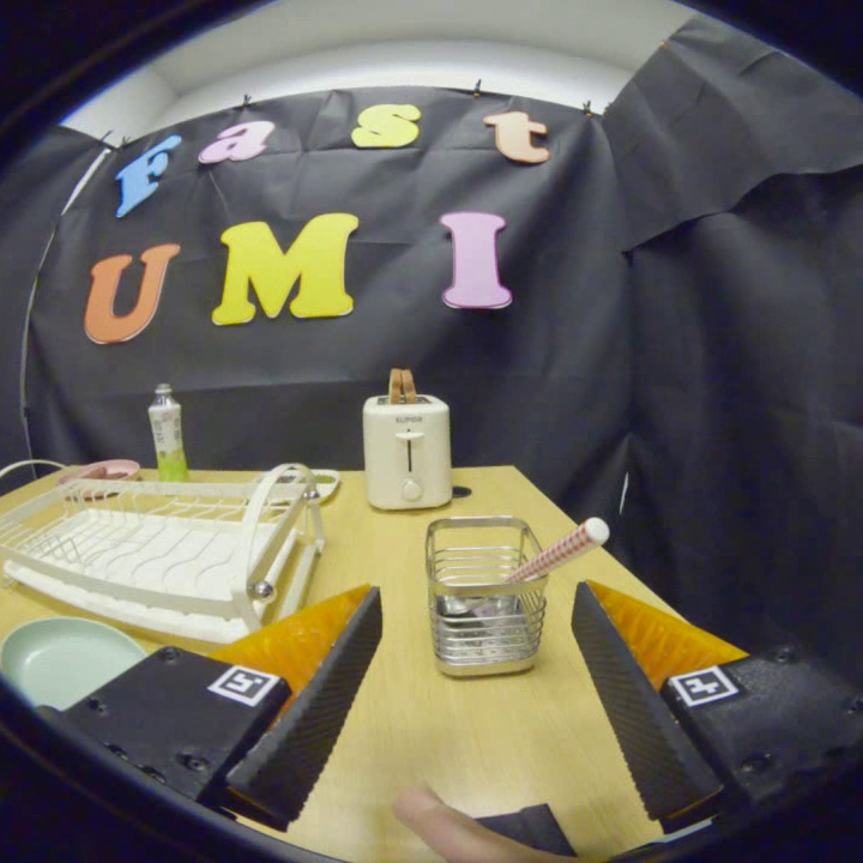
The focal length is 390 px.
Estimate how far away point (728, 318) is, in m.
0.57
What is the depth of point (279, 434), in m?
0.79
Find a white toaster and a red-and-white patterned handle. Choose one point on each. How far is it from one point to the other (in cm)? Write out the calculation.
White toaster: pixel (408, 451), depth ≈ 52.4 cm
Red-and-white patterned handle: pixel (559, 551), depth ≈ 18.8 cm
Difference across the image ≈ 15.0 cm
Depth difference = 52.4 − 18.8 = 33.6 cm
Distance = √(difference across the image² + depth difference²) = √(15.0² + 33.6²) = 36.8 cm
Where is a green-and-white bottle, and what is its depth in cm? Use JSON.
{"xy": [166, 434], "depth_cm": 50.5}
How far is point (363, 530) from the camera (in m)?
0.48
